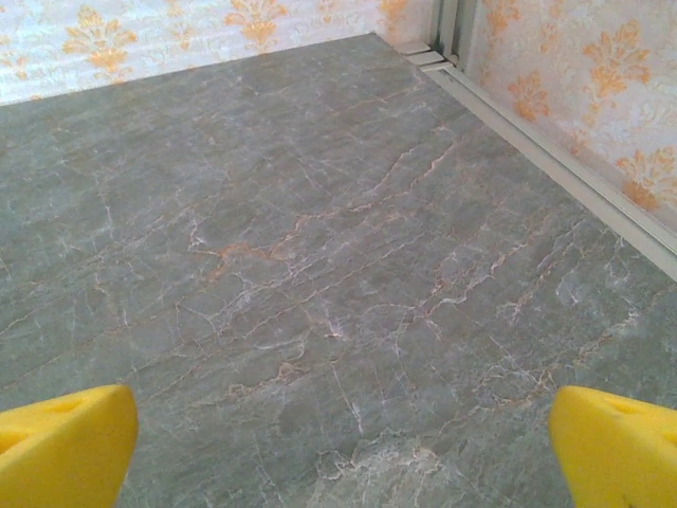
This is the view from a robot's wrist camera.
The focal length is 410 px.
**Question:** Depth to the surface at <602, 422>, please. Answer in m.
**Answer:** It's about 0.08 meters away.

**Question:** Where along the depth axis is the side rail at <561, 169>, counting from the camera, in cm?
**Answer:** Its depth is about 29 centimeters.

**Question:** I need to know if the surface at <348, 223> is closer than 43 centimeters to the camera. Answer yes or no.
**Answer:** Yes.

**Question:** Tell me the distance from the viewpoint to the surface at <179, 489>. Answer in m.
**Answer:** 0.15 meters or so.

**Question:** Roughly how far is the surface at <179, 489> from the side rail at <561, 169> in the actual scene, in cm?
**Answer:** 29 centimeters or so.

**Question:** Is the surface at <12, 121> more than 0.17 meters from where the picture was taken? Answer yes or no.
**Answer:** Yes.

